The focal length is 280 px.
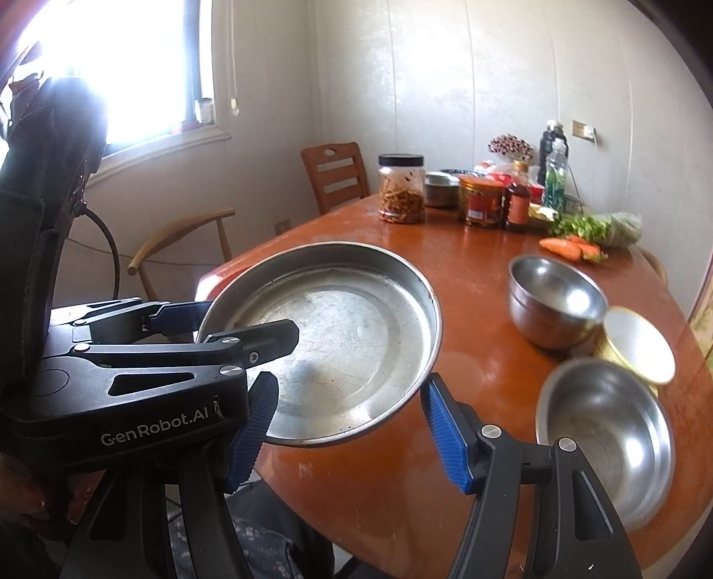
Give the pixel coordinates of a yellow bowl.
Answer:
(636, 342)

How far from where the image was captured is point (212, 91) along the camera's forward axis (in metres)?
0.766

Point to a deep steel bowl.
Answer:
(553, 302)

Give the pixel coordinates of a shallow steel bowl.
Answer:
(611,441)

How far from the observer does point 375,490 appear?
0.474 ft

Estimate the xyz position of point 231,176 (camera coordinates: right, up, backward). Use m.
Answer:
(-0.524, 0.561, -1.022)

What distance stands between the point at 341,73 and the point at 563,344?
5.262 feet

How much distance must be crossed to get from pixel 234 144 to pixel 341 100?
2.183 ft

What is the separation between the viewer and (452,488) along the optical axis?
0.138m

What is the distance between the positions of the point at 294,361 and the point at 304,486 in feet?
0.280

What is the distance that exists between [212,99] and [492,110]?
1206mm

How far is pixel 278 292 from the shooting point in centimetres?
18.7

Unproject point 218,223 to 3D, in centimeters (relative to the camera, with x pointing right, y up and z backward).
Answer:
(-51.6, 31.7, -94.9)

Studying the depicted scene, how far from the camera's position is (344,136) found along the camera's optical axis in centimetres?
133.6

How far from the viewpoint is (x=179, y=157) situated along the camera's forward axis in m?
0.786

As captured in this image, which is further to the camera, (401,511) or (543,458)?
(401,511)

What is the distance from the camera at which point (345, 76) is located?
3.636ft

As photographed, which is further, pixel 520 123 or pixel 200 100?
pixel 520 123

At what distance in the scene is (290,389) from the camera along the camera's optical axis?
5.47 inches

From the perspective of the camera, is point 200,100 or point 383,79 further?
point 383,79
